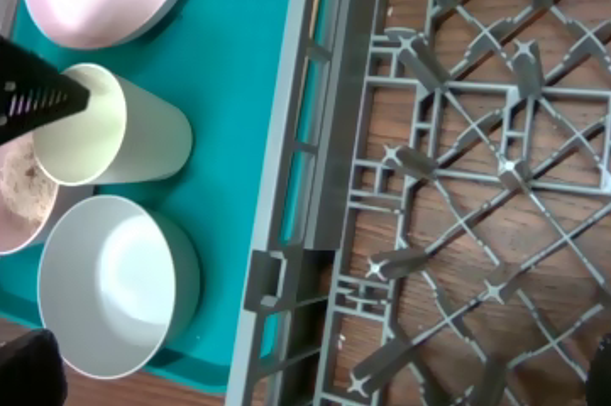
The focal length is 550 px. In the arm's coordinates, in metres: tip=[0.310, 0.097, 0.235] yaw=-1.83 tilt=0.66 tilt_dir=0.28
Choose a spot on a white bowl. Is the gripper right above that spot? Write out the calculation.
White bowl: at (119, 269)
Spot straight below the gripper: (479, 268)
Error right in the picture ≈ -0.264 m
Error up in the picture ≈ -0.010 m
Picture right, in the arm's axes = (cos(yaw), sin(yaw)) = (cos(-1.83), sin(-1.83)) = (-0.256, -0.967)
Picture up, in the arm's axes = (-sin(yaw), cos(yaw)) = (0.967, -0.256)
Move = error right × picture right + error up × picture up = -0.264 × (-0.256, -0.967) + (-0.010) × (0.967, -0.256) = (0.058, 0.258) m
Goal = tip + move = (0.310, 0.097) + (0.058, 0.258) = (0.368, 0.355) m
Distance to move = √(0.058² + 0.258²) = 0.264 m
Lined up (within 0.02 m)? 0.264 ≥ 0.02, so no
